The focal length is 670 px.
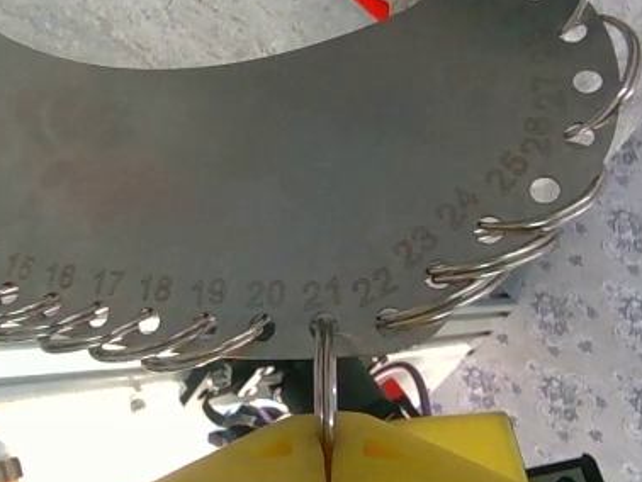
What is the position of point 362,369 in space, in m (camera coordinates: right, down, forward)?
(0.029, 0.088, 0.467)

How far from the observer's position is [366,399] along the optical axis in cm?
44.5

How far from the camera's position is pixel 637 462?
631mm

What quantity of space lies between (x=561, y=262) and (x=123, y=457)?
46.9 centimetres

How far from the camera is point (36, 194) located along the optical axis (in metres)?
0.135

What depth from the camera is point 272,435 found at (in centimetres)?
8.4

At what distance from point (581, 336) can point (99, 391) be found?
0.489 metres

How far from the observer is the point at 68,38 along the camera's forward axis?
8.43 inches

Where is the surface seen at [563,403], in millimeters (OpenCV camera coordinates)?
(243, 162, 680)

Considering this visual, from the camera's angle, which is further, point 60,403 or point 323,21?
point 60,403

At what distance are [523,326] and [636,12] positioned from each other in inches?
14.85

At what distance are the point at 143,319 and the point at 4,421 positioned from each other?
0.274m

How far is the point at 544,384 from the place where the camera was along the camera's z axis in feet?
2.280

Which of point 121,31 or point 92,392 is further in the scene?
point 92,392

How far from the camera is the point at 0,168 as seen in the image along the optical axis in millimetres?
139

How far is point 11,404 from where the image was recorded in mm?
335

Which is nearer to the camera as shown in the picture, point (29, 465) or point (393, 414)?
point (29, 465)
